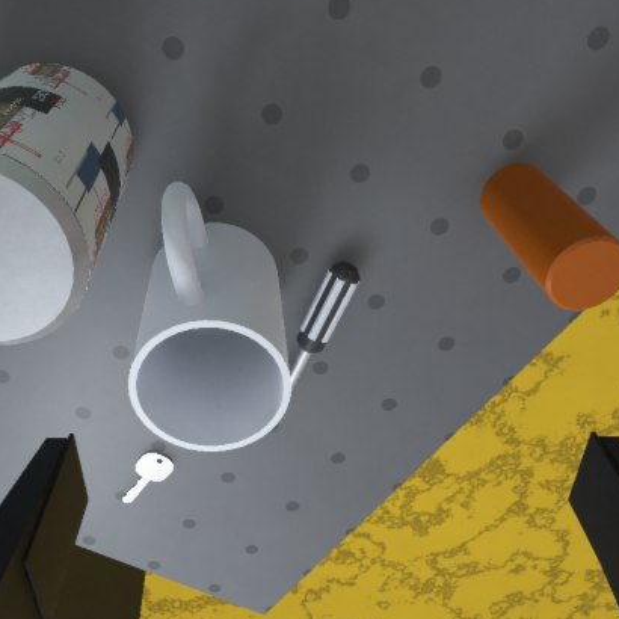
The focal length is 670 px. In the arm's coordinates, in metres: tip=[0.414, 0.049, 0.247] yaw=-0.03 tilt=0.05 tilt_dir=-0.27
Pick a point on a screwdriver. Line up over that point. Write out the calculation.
Screwdriver: pixel (323, 314)
Spot straight below the gripper: (271, 135)
Error right in the image ~ 0.025 m
Error up in the image ~ -0.084 m
Image right, in the arm's axes = (cos(yaw), sin(yaw)) = (cos(-0.03), sin(-0.03)) = (1.000, -0.030)
Image up, in the arm's axes = (-sin(yaw), cos(yaw)) = (0.030, 1.000)
Move = error right * image right + error up * image up = 0.025 * (1.000, -0.030) + (-0.084) * (0.030, 1.000) = (0.022, -0.085) m
New position = tip + move = (0.414, 0.049) + (0.022, -0.085) = (0.436, -0.036) m
Distance to move = sqrt(0.022**2 + (-0.085)**2) = 0.088 m
Lined up before the move (within 0.02 m)? 0.088 >= 0.02, so no
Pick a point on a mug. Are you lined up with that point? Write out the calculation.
Mug: pixel (210, 366)
Spot straight below the gripper: (271, 135)
Error right in the image ~ -0.033 m
Error up in the image ~ -0.102 m
Image right, in the arm's axes = (cos(yaw), sin(yaw)) = (cos(-0.03), sin(-0.03)) = (1.000, -0.030)
Image up, in the arm's axes = (-sin(yaw), cos(yaw)) = (0.030, 1.000)
Move = error right * image right + error up * image up = -0.033 * (1.000, -0.030) + (-0.102) * (0.030, 1.000) = (-0.036, -0.101) m
New position = tip + move = (0.414, 0.049) + (-0.036, -0.101) = (0.378, -0.052) m
Distance to move = sqrt((-0.036)**2 + (-0.101)**2) = 0.107 m
Lined up (within 0.02 m)? 0.107 >= 0.02, so no
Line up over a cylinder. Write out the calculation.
Cylinder: pixel (554, 237)
Spot straight below the gripper: (271, 135)
Error right in the image ~ 0.104 m
Error up in the image ~ -0.020 m
Image right, in the arm's axes = (cos(yaw), sin(yaw)) = (cos(-0.03), sin(-0.03)) = (1.000, -0.030)
Image up, in the arm's axes = (-sin(yaw), cos(yaw)) = (0.030, 1.000)
Move = error right * image right + error up * image up = 0.104 * (1.000, -0.030) + (-0.020) * (0.030, 1.000) = (0.103, -0.023) m
New position = tip + move = (0.414, 0.049) + (0.103, -0.023) = (0.517, 0.026) m
Distance to move = sqrt(0.103**2 + (-0.023)**2) = 0.106 m
Lined up before the move (within 0.02 m)? 0.106 >= 0.02, so no
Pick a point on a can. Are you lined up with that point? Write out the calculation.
Can: pixel (5, 207)
Spot straight below the gripper: (271, 135)
Error right in the image ~ -0.083 m
Error up in the image ~ 0.017 m, after correcting for the viewing angle (in raw pixels, the point is below the landing spot)
Image right, in the arm's axes = (cos(yaw), sin(yaw)) = (cos(-0.03), sin(-0.03)) = (1.000, -0.030)
Image up, in the arm's axes = (-sin(yaw), cos(yaw)) = (0.030, 1.000)
Move = error right * image right + error up * image up = -0.083 * (1.000, -0.030) + 0.017 * (0.030, 1.000) = (-0.082, 0.019) m
New position = tip + move = (0.414, 0.049) + (-0.082, 0.019) = (0.332, 0.068) m
Distance to move = sqrt((-0.082)**2 + 0.019**2) = 0.084 m
Lined up (within 0.02 m)? 0.084 >= 0.02, so no
